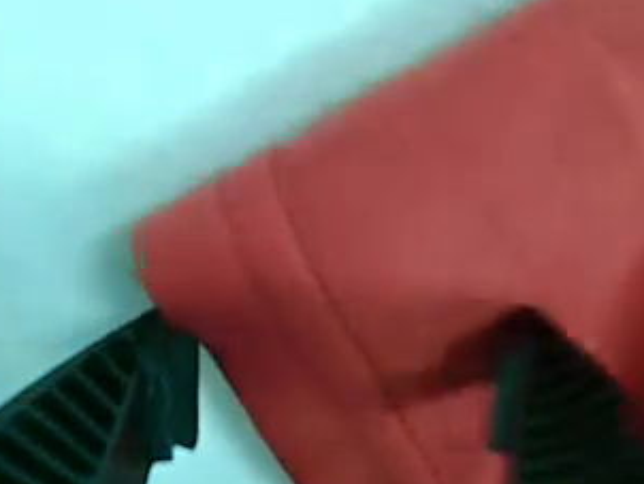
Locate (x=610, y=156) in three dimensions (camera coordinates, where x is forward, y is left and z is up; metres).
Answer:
(0.122, -0.035, 0.011)

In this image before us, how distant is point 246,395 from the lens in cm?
13.5

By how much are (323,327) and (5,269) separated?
0.136 feet

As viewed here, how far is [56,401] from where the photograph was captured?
106mm

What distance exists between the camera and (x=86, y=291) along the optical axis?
0.402ft

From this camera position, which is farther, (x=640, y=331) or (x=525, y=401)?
(x=640, y=331)

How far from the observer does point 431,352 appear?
0.130 meters

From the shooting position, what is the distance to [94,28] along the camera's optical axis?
104 mm

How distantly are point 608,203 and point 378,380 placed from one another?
3.8cm

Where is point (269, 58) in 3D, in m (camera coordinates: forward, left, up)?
(0.110, 0.006, 0.021)

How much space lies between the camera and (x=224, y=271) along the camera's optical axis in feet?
0.404

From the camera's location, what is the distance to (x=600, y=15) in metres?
0.115

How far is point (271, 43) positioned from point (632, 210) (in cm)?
5.1

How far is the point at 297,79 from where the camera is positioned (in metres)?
0.113

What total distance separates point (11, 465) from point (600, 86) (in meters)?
0.080

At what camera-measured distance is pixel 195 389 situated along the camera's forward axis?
126 mm

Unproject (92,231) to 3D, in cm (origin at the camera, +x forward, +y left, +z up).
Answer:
(11.8, 2.9, 0.1)

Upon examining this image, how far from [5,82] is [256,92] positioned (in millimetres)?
29
